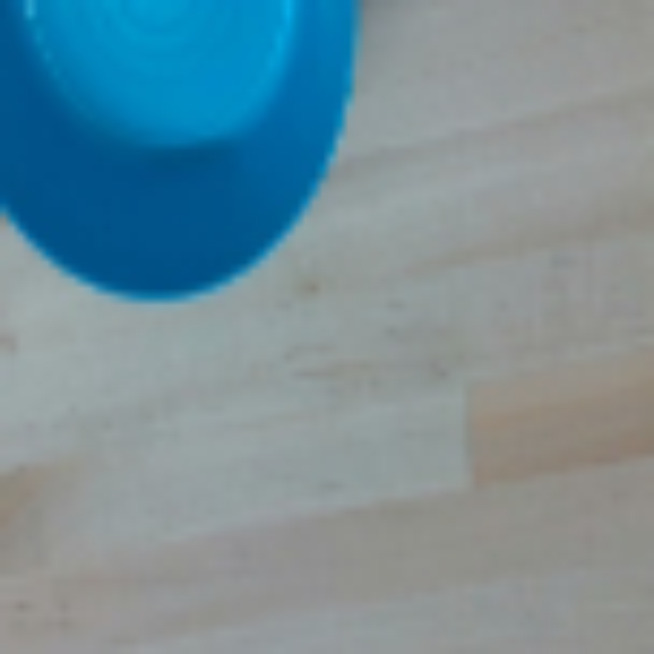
**Question:** Could you tell me how far apart the spot at pixel (589, 339) and the blue bowl located at (141, 21) really are in centimetres?
**Answer:** 18.2 centimetres.

**Question:** Need depth of the spot at pixel (529, 314) from the camera. (in centimetres)
**Answer:** 39.1 centimetres.

**Question:** Not the pixel distance, the real one: how far is the spot at pixel (391, 81) from the spot at pixel (314, 606) in centimetres?
**Answer:** 16.5 centimetres.

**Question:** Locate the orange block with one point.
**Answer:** There isn't an orange block in this view.

